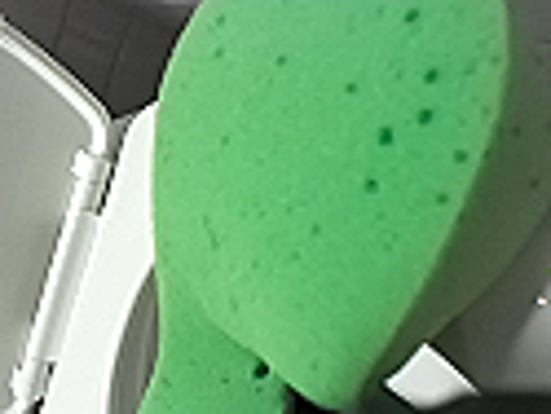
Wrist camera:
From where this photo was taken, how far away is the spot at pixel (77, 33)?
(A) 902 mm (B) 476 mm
(B) 476 mm
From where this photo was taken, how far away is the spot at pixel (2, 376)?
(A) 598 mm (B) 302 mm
(B) 302 mm
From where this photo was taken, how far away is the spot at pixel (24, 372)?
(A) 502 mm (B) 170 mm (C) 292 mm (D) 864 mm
(C) 292 mm
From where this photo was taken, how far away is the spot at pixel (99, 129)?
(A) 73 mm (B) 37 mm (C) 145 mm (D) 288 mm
(D) 288 mm
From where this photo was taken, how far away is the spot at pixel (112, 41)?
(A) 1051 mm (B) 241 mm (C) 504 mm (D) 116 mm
(C) 504 mm
